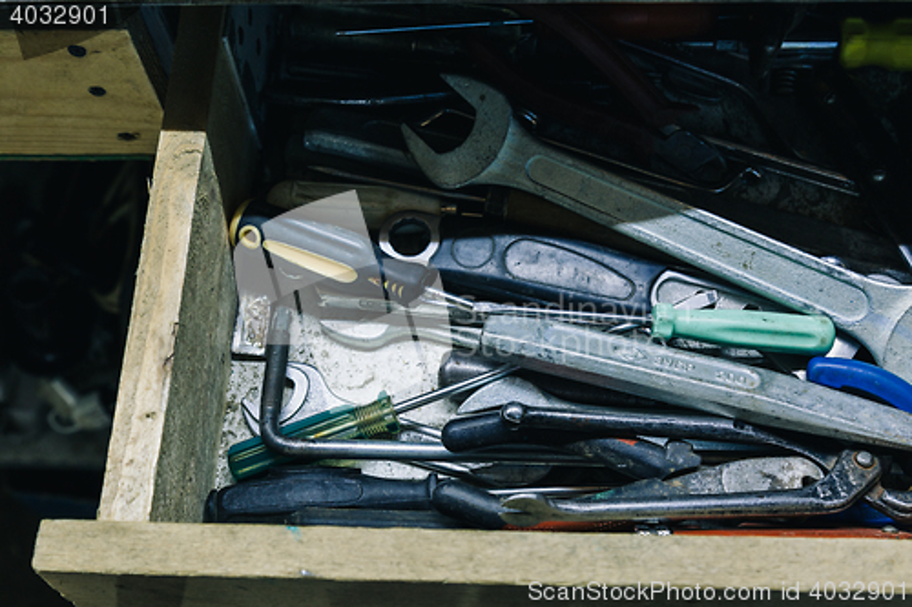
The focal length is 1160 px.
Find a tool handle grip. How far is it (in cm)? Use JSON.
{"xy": [540, 268], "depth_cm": 64.9}
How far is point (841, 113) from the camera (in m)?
0.694
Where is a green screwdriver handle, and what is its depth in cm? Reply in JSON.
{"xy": [746, 329], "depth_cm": 60.9}
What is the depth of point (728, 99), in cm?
72.5
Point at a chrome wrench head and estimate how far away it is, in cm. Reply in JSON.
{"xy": [473, 144], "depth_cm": 66.2}
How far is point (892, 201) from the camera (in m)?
0.659
